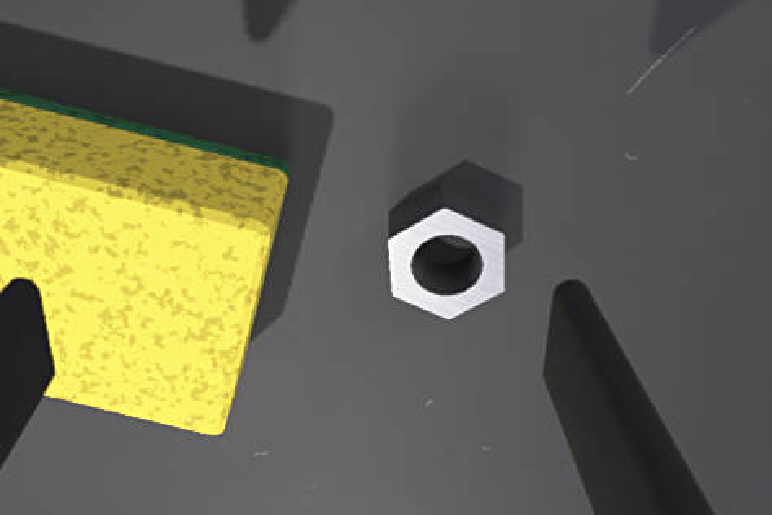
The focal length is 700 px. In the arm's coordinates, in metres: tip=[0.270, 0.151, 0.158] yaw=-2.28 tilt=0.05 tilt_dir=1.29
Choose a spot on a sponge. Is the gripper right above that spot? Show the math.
Sponge: at (57, 215)
Spot straight below the gripper: (332, 146)
Gap right in the image ≈ -0.066 m
Gap up in the image ≈ -0.004 m
Image right, in the arm's axes = (cos(yaw), sin(yaw)) = (cos(-2.28), sin(-2.28)) = (-0.651, -0.759)
Image up, in the arm's axes = (-sin(yaw), cos(yaw)) = (0.759, -0.651)
Move = gap right * image right + gap up * image up = -0.066 * (-0.651, -0.759) + (-0.004) * (0.759, -0.651) = (0.040, 0.053) m
Goal = tip + move = (0.270, 0.151) + (0.040, 0.053) = (0.310, 0.204) m
Length of the move = sqrt(0.040^2 + 0.053^2) = 0.066 m
Lined up (within 0.02 m)? 0.066 >= 0.02, so no
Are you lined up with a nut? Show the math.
Nut: at (453, 277)
Spot straight below the gripper: (332, 146)
Gap right in the image ≈ 0.036 m
Gap up in the image ≈ -0.039 m
Image right, in the arm's axes = (cos(yaw), sin(yaw)) = (cos(-2.28), sin(-2.28)) = (-0.651, -0.759)
Image up, in the arm's axes = (-sin(yaw), cos(yaw)) = (0.759, -0.651)
Move = gap right * image right + gap up * image up = 0.036 * (-0.651, -0.759) + (-0.039) * (0.759, -0.651) = (-0.053, -0.002) m
Goal = tip + move = (0.270, 0.151) + (-0.053, -0.002) = (0.217, 0.149) m
Length of the move = sqrt((-0.053)^2 + (-0.002)^2) = 0.053 m
Lined up (within 0.02 m)? 0.053 >= 0.02, so no
